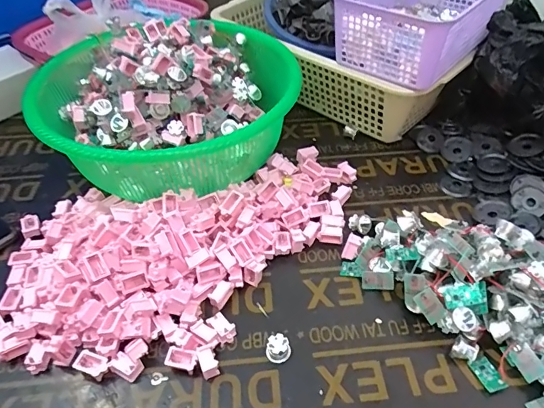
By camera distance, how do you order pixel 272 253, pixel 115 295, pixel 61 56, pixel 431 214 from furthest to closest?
pixel 61 56 > pixel 431 214 > pixel 272 253 > pixel 115 295

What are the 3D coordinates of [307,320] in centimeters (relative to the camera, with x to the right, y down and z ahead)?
(3.6, 11.8, 43.1)

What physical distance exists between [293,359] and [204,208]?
0.635ft

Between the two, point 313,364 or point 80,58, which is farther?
point 80,58

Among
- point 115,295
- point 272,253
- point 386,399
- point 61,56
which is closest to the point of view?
point 386,399

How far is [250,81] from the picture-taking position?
24.99 inches

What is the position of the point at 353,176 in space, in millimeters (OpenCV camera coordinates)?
(109, -37, 572)

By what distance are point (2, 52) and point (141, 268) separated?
1.593 feet

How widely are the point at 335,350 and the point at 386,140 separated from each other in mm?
334

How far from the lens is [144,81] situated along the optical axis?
0.518 meters

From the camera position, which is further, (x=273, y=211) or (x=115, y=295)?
(x=273, y=211)

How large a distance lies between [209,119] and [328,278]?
25.2 centimetres

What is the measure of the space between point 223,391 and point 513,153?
479 mm

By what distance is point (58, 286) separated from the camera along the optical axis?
1.401ft

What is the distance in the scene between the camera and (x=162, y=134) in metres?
0.538

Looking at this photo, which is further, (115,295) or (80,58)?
(80,58)

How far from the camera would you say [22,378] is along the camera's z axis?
399 millimetres

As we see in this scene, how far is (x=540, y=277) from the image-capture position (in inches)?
15.13

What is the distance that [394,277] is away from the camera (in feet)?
1.485

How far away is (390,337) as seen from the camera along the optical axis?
416 mm

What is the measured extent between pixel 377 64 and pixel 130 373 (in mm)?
441

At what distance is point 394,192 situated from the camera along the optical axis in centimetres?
56.3

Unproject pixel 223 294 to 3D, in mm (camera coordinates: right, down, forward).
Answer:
(-49, 94, 444)
